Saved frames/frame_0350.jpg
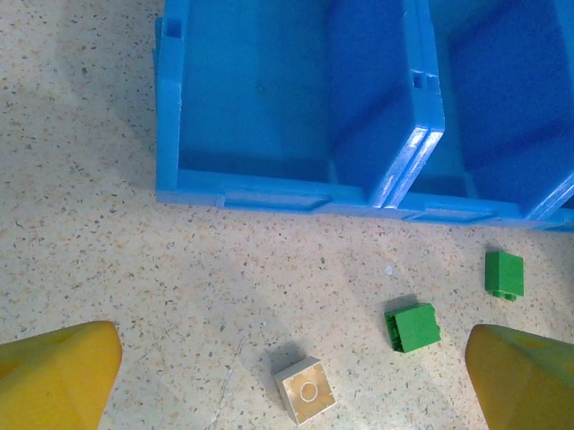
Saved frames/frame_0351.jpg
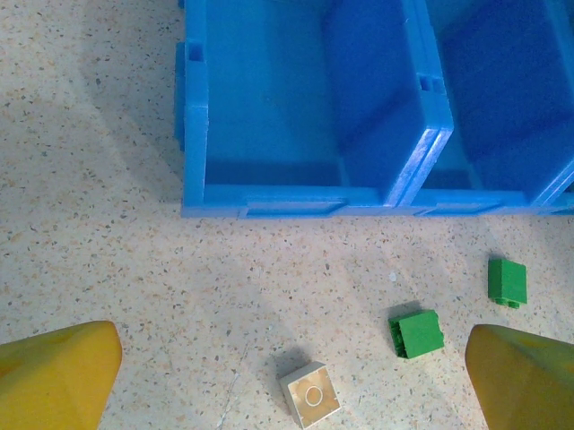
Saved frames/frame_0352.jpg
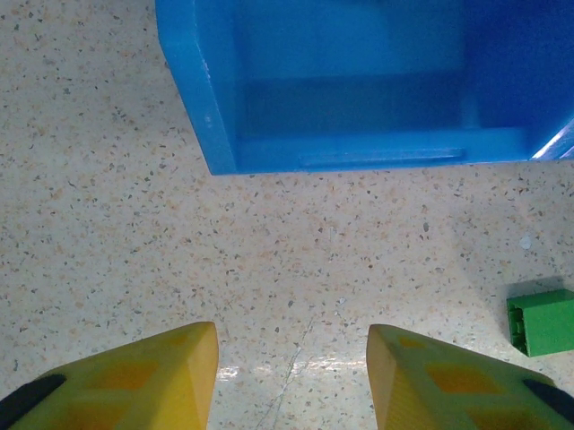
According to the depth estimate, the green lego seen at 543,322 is 20.4 cm from the camera.
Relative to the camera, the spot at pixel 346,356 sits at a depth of 22.0 cm.
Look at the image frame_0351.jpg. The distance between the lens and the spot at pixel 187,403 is 23.5 cm.
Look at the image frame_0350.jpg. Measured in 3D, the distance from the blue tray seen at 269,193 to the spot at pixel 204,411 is 15.4 cm.
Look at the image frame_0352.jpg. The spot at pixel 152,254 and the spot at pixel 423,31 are 20.5 cm apart.
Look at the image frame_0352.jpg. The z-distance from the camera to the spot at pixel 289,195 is 20.9 cm.
